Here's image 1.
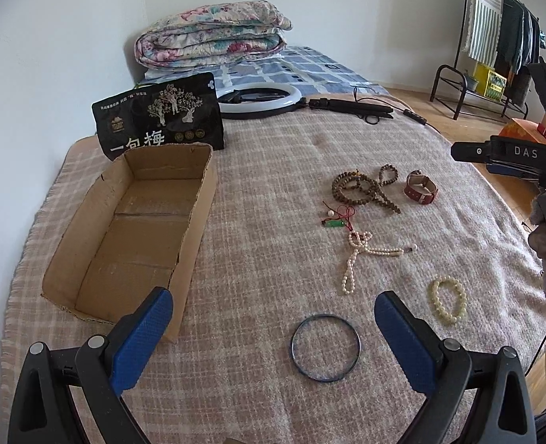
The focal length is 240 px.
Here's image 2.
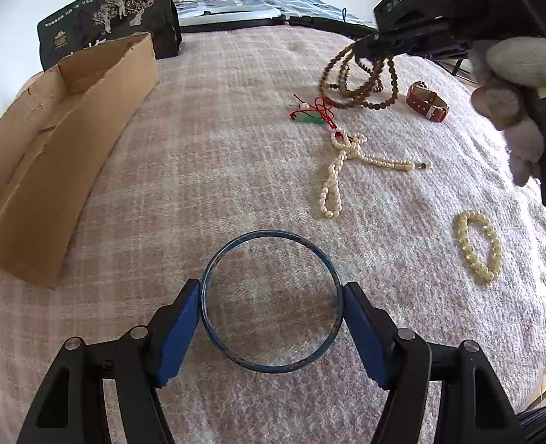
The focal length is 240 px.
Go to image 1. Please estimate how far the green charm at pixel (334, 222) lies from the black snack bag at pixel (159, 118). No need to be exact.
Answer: 336 millimeters or so.
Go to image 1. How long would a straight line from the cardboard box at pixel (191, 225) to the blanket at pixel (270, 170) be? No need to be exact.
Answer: Close to 186 millimeters.
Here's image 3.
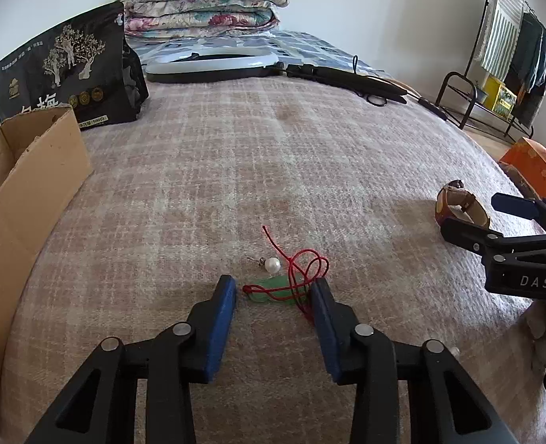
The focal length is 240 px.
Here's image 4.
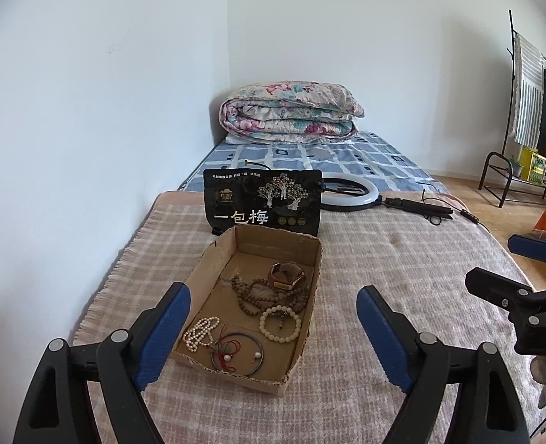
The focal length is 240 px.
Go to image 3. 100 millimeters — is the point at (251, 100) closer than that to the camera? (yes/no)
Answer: No
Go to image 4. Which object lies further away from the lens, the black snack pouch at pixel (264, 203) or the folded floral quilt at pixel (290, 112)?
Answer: I'd go with the folded floral quilt.
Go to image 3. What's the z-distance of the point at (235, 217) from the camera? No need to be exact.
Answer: Somewhere near 151 millimeters.
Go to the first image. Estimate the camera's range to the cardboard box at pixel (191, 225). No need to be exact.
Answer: Depth: 237 millimeters.
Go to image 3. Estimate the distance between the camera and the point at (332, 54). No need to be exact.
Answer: I'd say 685 millimeters.
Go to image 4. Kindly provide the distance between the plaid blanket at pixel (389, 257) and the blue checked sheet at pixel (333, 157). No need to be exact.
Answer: approx 691 millimeters
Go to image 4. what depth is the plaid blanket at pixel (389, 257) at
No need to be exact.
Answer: It's roughly 450 millimeters from the lens.
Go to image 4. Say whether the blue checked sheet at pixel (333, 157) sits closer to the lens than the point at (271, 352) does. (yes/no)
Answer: No
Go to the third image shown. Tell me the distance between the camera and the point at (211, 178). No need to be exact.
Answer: The depth is 172 millimeters.
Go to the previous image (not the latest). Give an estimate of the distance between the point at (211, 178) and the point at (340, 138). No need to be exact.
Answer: Best guess: 136 millimeters.
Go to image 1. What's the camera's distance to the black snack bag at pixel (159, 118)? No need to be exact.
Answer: It's about 367 millimeters away.
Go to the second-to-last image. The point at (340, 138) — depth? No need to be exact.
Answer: Around 229 millimeters.
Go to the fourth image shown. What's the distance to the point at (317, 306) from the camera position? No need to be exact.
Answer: Depth: 362 millimeters.
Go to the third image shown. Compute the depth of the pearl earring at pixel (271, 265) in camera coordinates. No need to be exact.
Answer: Roughly 128 millimeters from the viewpoint.
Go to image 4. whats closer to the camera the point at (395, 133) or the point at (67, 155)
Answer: The closer one is the point at (67, 155).
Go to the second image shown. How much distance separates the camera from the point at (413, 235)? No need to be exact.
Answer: The camera is 145 millimeters from the point at (413, 235).
